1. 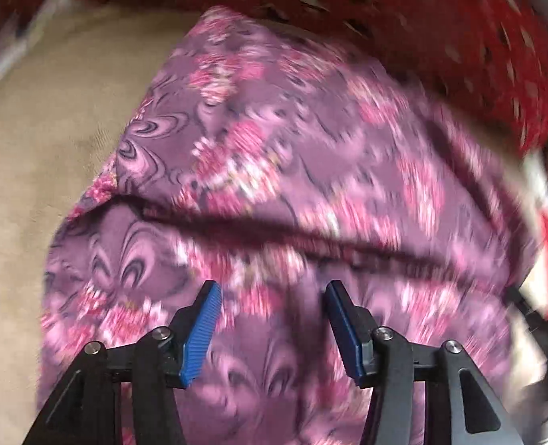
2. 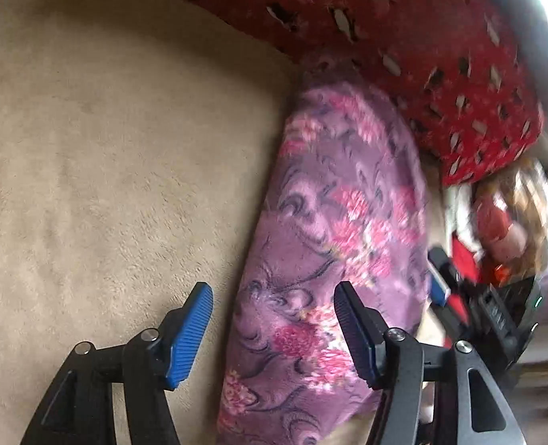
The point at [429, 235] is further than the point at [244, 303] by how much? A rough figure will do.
16 centimetres.

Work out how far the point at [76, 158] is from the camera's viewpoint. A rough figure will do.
11 centimetres.

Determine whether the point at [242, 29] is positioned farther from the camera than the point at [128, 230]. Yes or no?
Yes.

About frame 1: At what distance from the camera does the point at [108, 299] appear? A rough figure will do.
9 centimetres.

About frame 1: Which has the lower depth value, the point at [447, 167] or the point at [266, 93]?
The point at [266, 93].

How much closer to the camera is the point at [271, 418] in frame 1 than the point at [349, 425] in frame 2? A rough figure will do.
9 centimetres.

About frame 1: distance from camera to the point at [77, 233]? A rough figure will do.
10 centimetres.

